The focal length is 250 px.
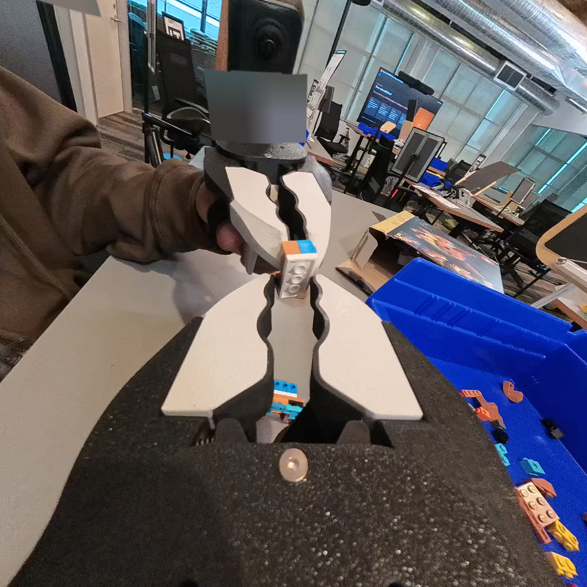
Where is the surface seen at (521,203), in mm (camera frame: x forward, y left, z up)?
(3484, -3229, 1278)

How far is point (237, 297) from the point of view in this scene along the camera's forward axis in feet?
0.348

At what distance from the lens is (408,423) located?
62mm

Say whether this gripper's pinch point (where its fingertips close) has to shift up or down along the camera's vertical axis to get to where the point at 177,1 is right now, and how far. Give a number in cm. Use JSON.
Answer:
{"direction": "up", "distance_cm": 500.2}

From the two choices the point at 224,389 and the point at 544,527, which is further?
the point at 544,527

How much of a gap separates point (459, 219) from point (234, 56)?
2.827m

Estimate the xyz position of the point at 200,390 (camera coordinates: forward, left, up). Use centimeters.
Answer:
(6.8, 2.6, -2.7)

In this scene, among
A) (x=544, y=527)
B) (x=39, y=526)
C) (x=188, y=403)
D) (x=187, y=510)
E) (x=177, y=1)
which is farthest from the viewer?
(x=177, y=1)

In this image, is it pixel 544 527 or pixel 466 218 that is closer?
pixel 544 527

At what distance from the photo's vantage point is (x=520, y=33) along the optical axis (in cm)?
406.2

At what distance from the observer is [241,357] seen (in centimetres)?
7.8

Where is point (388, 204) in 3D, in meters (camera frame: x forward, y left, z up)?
(2.423, -0.934, 0.874)

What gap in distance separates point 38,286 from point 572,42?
6770 millimetres

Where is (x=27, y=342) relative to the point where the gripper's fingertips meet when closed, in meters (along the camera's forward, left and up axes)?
(0.064, 0.225, -0.050)

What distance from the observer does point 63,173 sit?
0.279 meters

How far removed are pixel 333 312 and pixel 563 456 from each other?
14.52 inches

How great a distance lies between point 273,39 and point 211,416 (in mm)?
211

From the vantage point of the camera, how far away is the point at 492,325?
0.268m

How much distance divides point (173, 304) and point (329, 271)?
10.70 inches

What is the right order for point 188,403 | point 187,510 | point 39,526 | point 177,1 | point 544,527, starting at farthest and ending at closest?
point 177,1, point 544,527, point 39,526, point 188,403, point 187,510

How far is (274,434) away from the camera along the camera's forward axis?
0.213m

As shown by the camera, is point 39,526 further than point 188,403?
Yes

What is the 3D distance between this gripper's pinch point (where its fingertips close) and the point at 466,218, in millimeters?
2636

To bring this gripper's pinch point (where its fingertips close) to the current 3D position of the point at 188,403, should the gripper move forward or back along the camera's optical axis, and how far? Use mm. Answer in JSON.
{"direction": "back", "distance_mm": 80}

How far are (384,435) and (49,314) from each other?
30.6cm

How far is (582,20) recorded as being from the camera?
3.756 m

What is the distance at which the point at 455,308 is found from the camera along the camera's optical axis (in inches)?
9.72
